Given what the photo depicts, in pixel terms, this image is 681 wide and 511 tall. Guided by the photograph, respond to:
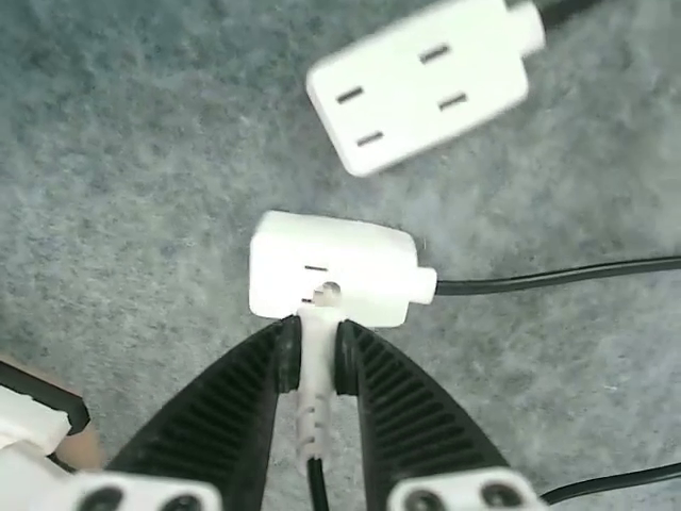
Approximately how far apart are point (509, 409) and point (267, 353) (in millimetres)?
116

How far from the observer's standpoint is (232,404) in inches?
3.81

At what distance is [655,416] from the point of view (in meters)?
0.19

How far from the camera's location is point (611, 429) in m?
0.19

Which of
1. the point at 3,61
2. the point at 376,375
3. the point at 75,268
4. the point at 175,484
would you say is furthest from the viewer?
the point at 75,268

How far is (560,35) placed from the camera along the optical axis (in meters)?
0.12

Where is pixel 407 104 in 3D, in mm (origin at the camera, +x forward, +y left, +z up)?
(119, -14, 38)

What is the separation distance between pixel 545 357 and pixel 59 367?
191mm

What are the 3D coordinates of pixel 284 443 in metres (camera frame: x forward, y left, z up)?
(0.209, 0.029, -0.081)

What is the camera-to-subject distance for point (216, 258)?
0.17 m

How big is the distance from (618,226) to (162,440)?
0.455 feet

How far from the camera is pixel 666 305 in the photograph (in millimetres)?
161

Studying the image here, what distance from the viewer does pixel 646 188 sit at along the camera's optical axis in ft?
0.46

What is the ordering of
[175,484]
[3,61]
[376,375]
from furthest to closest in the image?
1. [3,61]
2. [376,375]
3. [175,484]

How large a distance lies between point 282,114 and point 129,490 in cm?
10.4

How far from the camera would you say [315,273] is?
14.4cm

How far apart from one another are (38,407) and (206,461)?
0.16 meters

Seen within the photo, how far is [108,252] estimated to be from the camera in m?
0.17

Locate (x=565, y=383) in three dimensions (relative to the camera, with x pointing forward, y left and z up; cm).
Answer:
(18.1, -8.1, -4.8)

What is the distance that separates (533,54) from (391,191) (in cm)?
5.4

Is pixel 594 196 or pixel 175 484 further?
pixel 594 196

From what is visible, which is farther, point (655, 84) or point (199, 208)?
point (199, 208)

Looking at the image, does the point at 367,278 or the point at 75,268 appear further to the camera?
the point at 75,268
